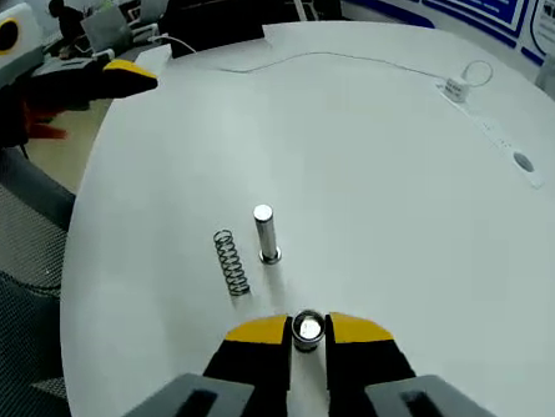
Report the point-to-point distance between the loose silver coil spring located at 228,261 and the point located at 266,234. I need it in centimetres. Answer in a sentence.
I'd say 4.6cm.
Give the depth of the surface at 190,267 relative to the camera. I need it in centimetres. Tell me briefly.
20.2cm, roughly.
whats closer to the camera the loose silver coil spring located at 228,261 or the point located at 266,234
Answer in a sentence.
I'd say the point located at 266,234.
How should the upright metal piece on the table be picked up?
Grip it gently around its shaft and lift straight up so it doesn't tip over and roll away.
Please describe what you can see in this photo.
A gripper with yellow-tipped fingers is holding a shiny round metal part over a white table. A coil spring and an upright metal pin are on the table nearby, and a white power strip with a cable is farther back. Dark mesh seating and other equipment can be seen around the table's edge.
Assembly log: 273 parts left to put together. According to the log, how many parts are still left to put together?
273 parts
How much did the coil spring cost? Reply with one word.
Unknown
